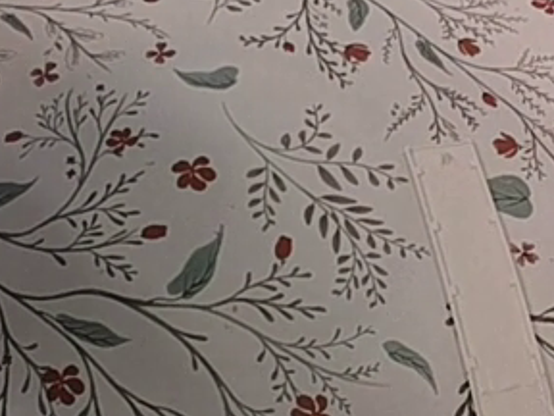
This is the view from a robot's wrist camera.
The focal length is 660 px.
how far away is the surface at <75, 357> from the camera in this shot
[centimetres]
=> approximately 22.2 cm
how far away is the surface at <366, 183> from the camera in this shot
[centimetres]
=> approximately 25.5 cm
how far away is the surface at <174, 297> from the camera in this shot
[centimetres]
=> approximately 23.3 cm
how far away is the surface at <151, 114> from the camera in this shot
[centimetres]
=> approximately 27.3 cm
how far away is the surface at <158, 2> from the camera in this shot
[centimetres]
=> approximately 30.7 cm
